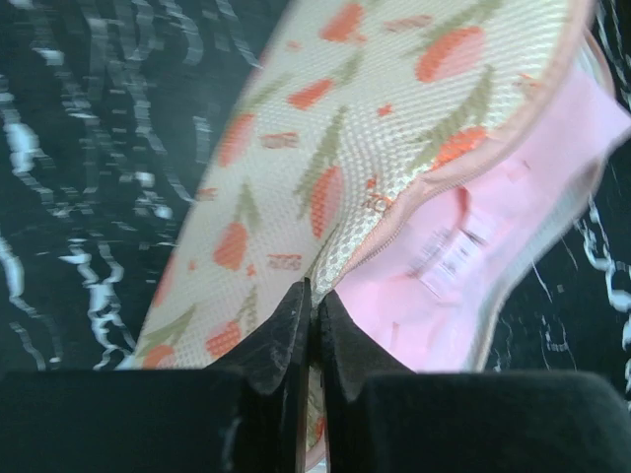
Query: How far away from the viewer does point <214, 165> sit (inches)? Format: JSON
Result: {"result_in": 9.9}
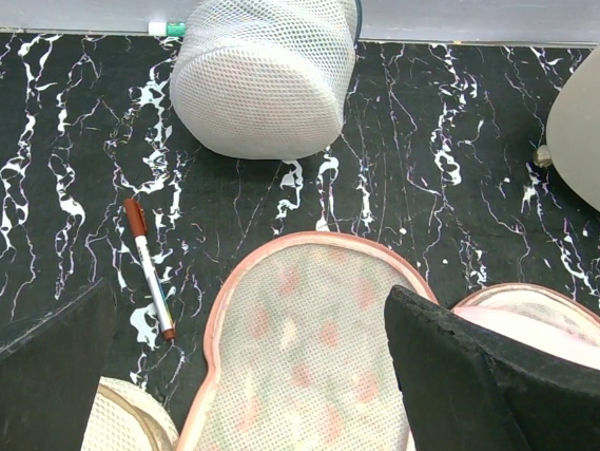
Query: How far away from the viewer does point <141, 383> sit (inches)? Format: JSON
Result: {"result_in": 14.2}
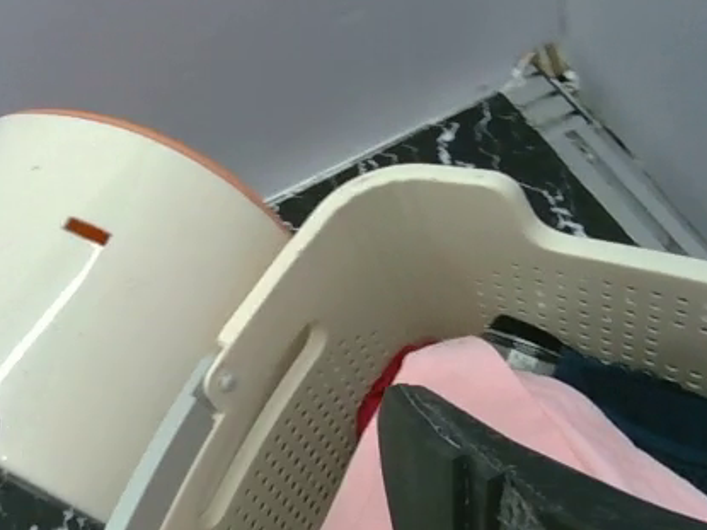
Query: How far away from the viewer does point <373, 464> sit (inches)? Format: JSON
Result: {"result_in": 12.3}
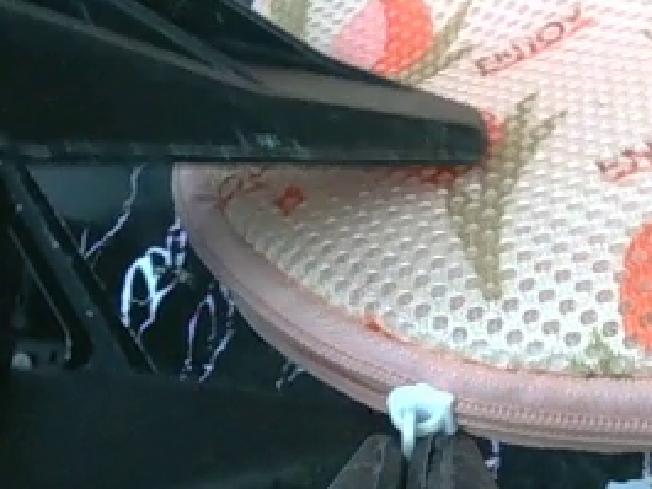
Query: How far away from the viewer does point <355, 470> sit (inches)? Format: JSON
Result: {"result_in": 4.9}
